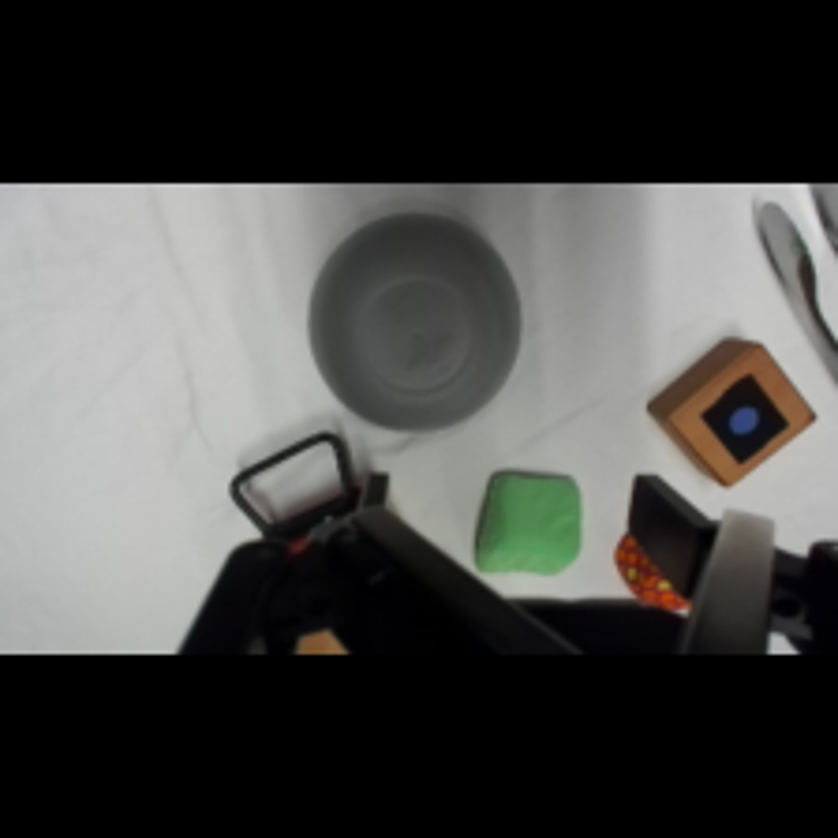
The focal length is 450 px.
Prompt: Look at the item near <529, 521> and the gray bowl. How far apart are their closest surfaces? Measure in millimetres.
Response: 72mm.

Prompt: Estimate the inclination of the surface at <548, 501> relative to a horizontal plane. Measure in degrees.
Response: 39°.

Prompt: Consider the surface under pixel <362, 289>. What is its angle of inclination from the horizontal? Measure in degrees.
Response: 39°.

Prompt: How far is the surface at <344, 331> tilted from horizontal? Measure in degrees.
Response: 36°.

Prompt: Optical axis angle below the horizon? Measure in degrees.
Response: 75°.

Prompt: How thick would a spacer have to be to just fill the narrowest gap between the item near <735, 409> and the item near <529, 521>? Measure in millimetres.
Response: 84mm.

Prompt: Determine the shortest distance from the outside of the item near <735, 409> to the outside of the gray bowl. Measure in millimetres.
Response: 128mm.

